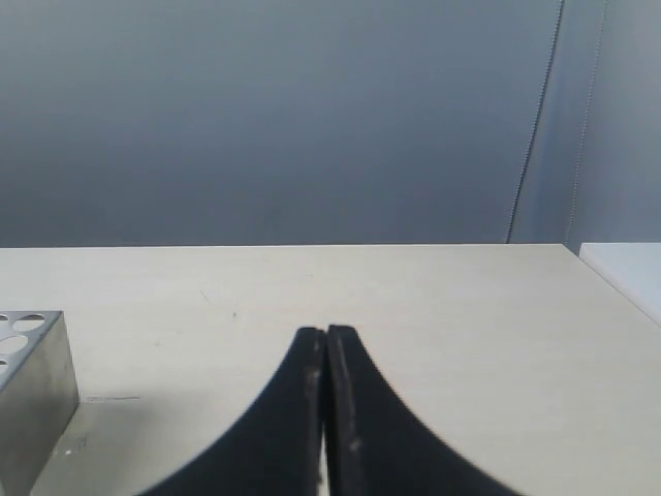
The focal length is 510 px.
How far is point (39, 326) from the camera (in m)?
0.367
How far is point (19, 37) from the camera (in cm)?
77.3
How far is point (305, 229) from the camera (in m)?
0.898
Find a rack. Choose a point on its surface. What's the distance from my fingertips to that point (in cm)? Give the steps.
Where the fingertips would meet: at (326, 362), depth ≈ 12.0 cm
Rack: at (30, 403), depth ≈ 33.7 cm
Ahead = object depth − fingertip depth = 33.7 − 12.0 = 21.7 cm
Right of the fingertips ≈ -19.5 cm
Down from the fingertips ≈ 8.4 cm
Straight-line distance = √(ahead² + right² + down²) = √(21.7² + (-19.5)² + 8.4²) = 30.4 cm
